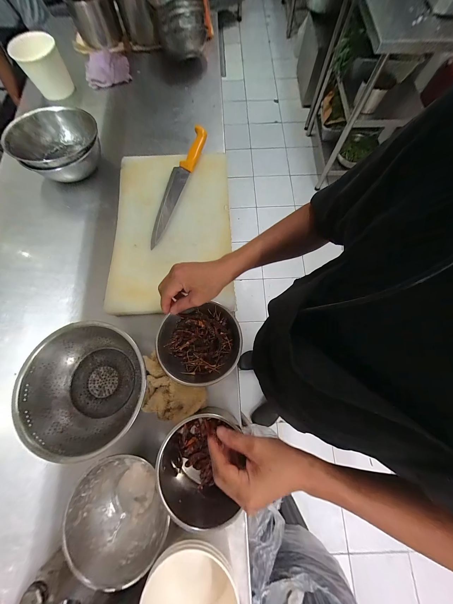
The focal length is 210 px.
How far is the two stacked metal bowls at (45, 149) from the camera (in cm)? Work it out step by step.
Edge pixels: (1, 143), (100, 143)
Physical size ≈ 28.3 cm
Size in the image = 100 − 1 = 99 px
Depth = focal length × physical size / size in the image = 210 × 28.3 / 99 = 60.0 cm
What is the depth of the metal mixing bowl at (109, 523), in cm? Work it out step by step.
Edge pixels: (118, 454), (118, 591)
Physical size ≈ 24.4 cm
Size in the image = 591 − 454 = 137 px
Depth = focal length × physical size / size in the image = 210 × 24.4 / 137 = 37.4 cm
